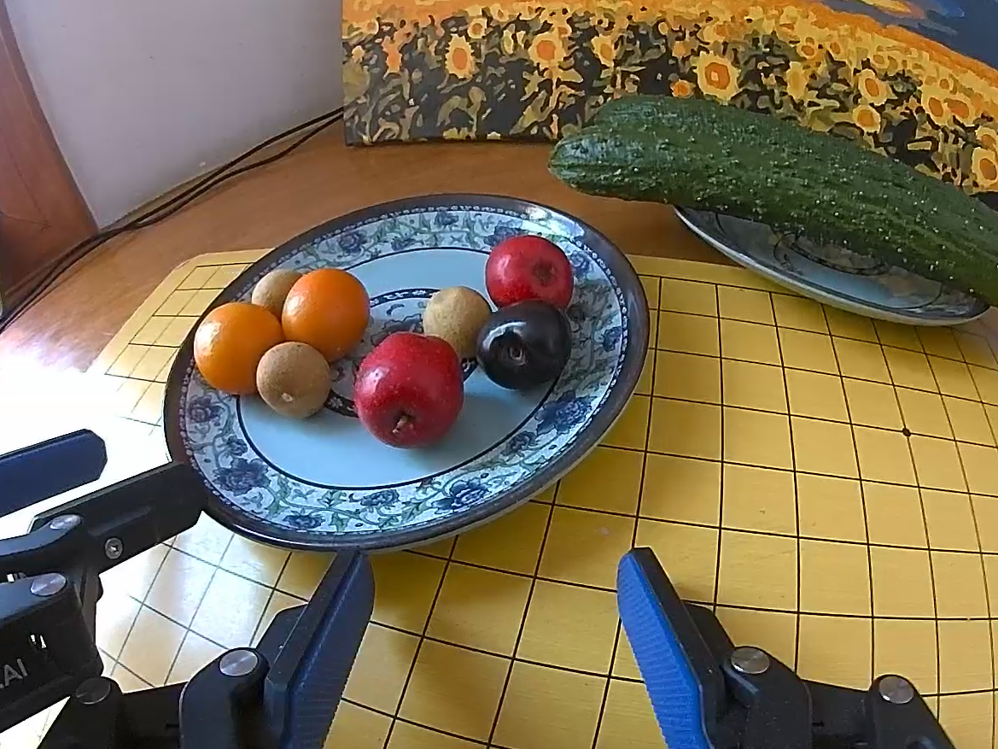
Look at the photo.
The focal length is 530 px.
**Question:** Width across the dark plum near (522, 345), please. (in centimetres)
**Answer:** 2.7 centimetres

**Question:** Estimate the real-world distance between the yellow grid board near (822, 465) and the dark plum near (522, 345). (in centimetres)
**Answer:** 9.9 centimetres

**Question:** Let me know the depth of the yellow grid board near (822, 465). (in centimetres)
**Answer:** 13.8 centimetres

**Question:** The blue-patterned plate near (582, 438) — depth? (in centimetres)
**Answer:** 13.4 centimetres

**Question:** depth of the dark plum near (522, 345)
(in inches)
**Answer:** 5.8 inches

